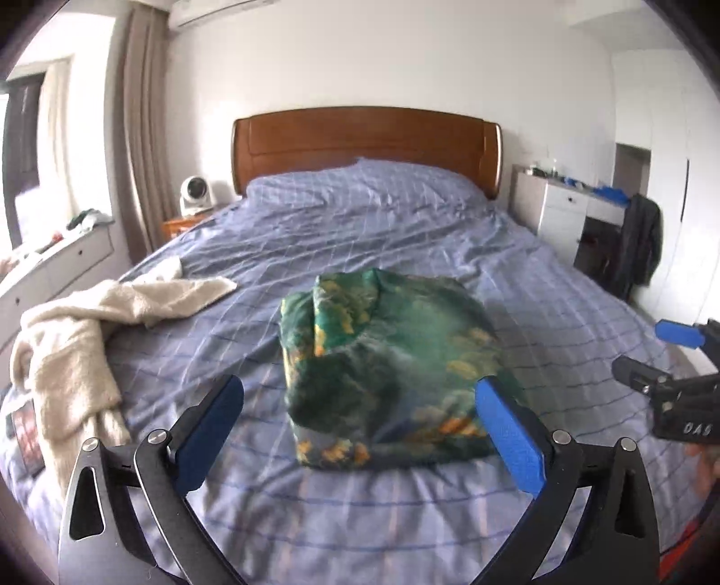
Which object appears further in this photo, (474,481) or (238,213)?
(238,213)

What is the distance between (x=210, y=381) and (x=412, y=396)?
30.2 cm

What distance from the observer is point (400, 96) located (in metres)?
1.486

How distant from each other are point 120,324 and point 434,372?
630 millimetres

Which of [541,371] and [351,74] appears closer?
[541,371]

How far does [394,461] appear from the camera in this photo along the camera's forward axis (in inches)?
10.34

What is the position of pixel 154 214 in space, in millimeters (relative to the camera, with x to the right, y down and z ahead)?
(-1600, -651, 1665)

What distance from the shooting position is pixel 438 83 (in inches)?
55.63

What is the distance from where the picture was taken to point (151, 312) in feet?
1.477

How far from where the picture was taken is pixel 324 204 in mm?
1323

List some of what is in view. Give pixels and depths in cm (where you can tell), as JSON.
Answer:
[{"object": "cream fleece garment", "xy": [90, 333]}, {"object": "folded green garment", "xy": [386, 364], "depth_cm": 26.8}, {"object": "wooden headboard", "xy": [364, 140], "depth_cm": 156.1}, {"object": "blue checked bedspread", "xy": [360, 234], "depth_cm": 97.1}]

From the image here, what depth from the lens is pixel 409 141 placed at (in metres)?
1.555

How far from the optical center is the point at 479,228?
1083mm

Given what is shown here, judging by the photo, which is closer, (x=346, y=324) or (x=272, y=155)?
(x=346, y=324)

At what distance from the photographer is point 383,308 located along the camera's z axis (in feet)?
1.143

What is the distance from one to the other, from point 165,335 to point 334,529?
0.460m

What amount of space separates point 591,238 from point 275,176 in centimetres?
235.1

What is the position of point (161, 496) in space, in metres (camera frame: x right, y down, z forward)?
(-0.047, 0.047, 0.040)
